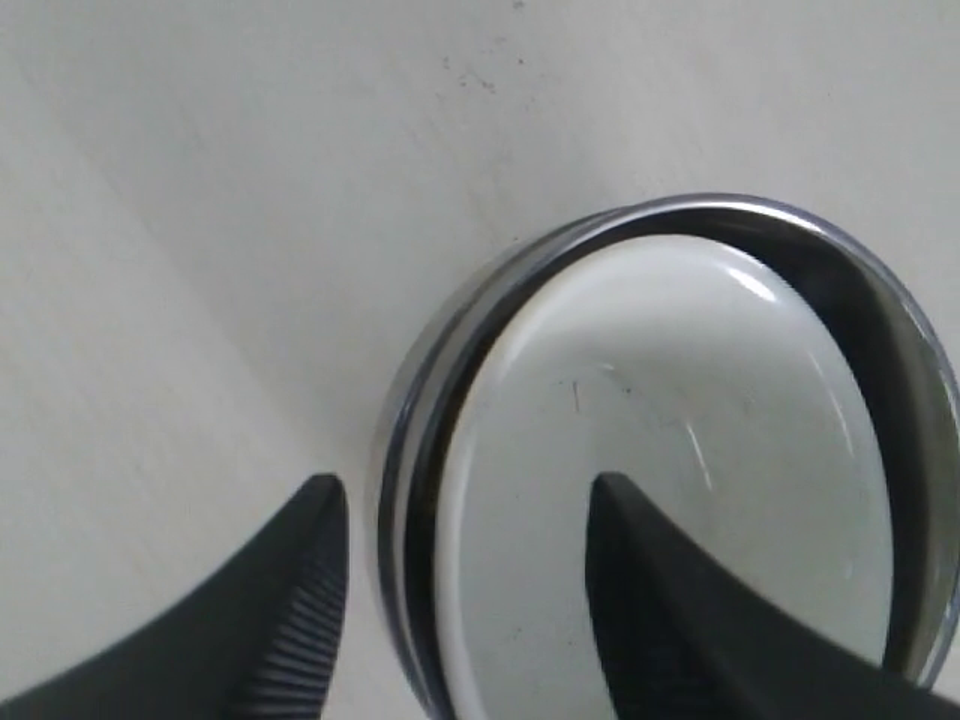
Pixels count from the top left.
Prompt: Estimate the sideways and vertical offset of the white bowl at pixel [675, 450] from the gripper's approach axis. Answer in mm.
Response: 58 mm right and 34 mm down

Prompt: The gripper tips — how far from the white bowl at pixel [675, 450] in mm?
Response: around 106 mm

